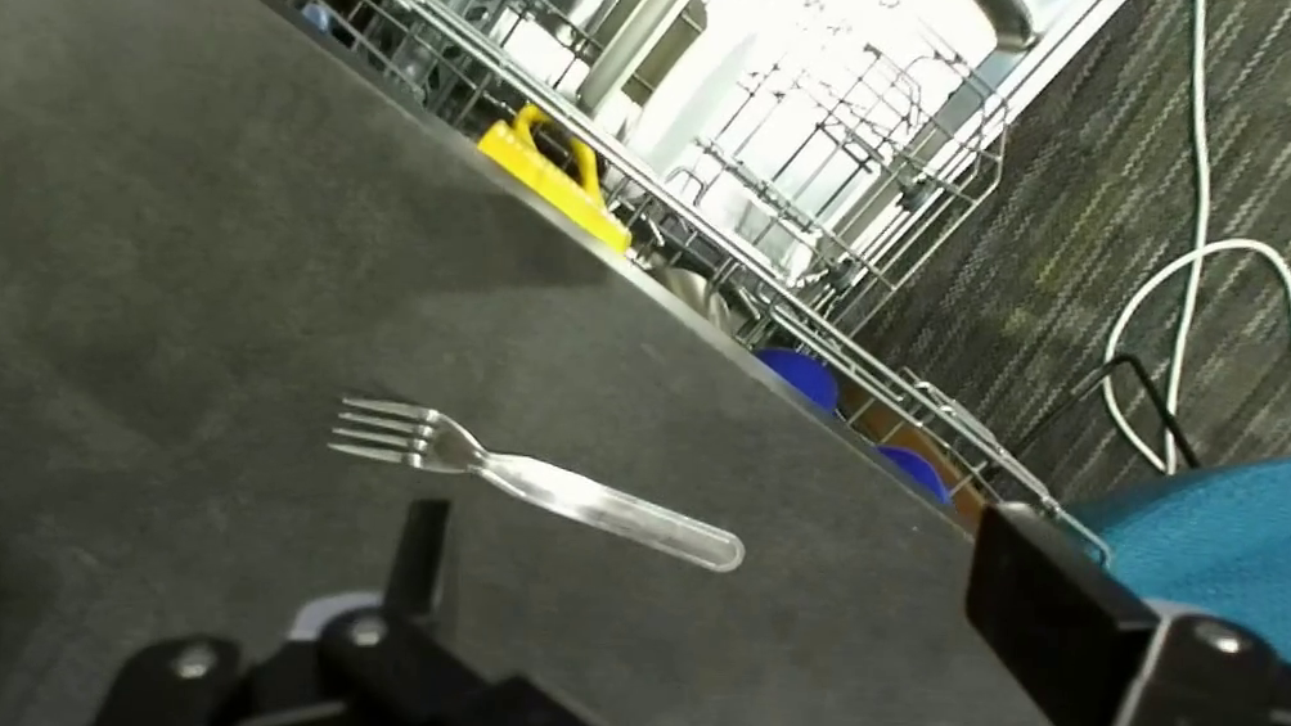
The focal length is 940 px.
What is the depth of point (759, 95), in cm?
89.1
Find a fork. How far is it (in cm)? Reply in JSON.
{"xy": [607, 509], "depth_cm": 36.3}
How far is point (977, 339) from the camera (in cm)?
121.7
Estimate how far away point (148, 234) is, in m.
0.327
